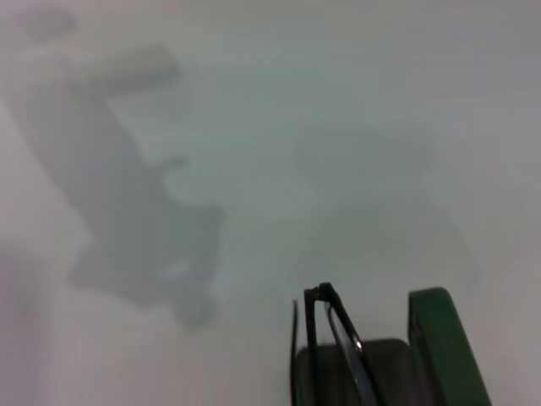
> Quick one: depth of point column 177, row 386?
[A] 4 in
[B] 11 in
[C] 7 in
B
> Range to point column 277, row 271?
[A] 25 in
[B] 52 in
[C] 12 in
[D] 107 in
C
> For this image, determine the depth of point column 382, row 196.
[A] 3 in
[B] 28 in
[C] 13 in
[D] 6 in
C
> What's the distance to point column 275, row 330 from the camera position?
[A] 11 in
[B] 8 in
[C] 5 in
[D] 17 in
A
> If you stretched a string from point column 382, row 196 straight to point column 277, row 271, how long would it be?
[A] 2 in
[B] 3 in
B
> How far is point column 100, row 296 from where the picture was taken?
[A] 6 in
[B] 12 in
B
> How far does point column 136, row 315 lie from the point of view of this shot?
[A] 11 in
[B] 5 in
A
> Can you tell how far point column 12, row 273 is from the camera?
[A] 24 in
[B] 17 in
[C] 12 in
C
